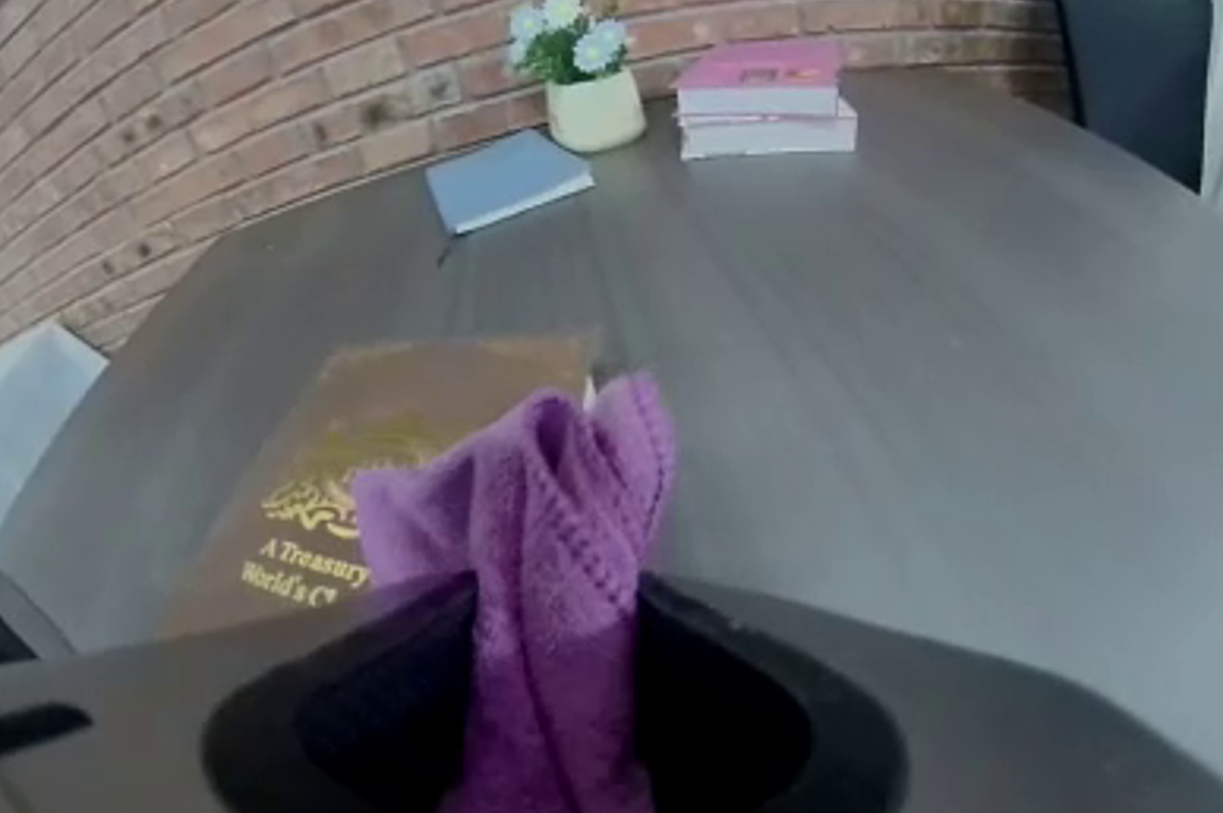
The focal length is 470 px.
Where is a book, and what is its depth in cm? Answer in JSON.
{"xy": [518, 174], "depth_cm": 48.5}
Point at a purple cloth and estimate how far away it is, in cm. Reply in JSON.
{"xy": [546, 505], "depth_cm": 9.3}
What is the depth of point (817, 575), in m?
0.153
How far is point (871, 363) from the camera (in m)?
0.216
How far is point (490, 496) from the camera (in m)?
0.104
